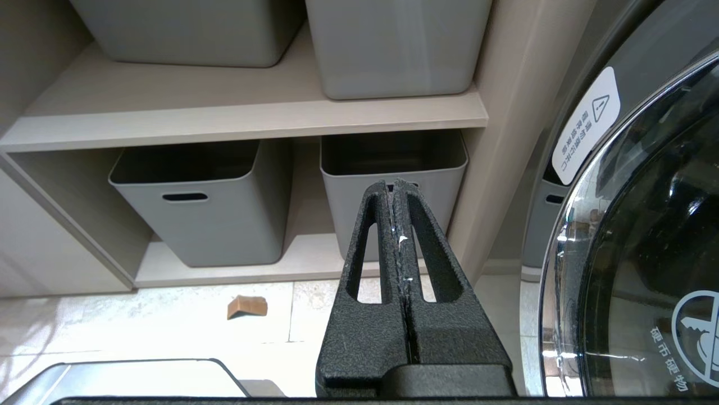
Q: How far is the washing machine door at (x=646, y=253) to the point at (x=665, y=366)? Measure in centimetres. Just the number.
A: 7.4
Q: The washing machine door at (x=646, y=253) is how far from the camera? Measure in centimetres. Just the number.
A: 25.7
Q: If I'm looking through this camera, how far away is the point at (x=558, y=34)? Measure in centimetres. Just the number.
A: 38.0
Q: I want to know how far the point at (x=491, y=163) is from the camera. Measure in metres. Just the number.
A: 0.534
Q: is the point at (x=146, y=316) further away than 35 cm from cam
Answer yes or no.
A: yes
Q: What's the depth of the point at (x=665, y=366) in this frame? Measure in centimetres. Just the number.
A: 23.7
